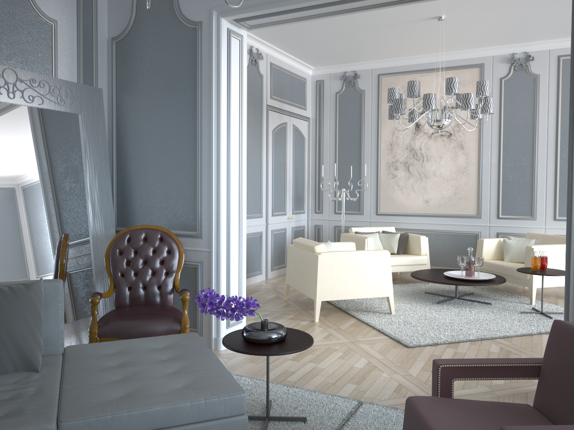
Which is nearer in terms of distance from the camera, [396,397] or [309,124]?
[396,397]

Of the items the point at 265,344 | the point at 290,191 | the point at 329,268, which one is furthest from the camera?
the point at 290,191

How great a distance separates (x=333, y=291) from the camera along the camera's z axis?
4.08m

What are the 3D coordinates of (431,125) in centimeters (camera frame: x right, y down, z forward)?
(139, -78, 478)

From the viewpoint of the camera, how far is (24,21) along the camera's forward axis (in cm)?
310

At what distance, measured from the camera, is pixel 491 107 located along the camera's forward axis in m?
4.56

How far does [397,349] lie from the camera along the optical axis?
132 inches

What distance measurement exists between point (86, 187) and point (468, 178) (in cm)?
442

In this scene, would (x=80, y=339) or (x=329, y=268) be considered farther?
(x=329, y=268)

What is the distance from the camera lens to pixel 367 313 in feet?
14.0

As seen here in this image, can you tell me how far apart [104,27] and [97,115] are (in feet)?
2.24

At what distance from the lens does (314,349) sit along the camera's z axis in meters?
3.33

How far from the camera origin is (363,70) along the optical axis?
656 cm

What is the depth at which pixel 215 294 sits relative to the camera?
7.58 feet

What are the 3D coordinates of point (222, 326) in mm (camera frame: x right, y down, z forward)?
(-429, 805, 3320)

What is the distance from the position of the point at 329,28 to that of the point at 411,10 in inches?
35.3

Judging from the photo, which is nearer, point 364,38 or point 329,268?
point 329,268

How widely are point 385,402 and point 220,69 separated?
2229mm

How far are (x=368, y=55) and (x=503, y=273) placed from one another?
3038mm

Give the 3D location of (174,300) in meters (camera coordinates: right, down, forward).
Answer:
(-0.78, 0.66, 3.46)

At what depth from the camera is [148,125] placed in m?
3.53

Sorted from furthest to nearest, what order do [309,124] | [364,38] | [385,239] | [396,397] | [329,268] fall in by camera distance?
[309,124]
[385,239]
[364,38]
[329,268]
[396,397]

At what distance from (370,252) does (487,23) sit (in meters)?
2.68
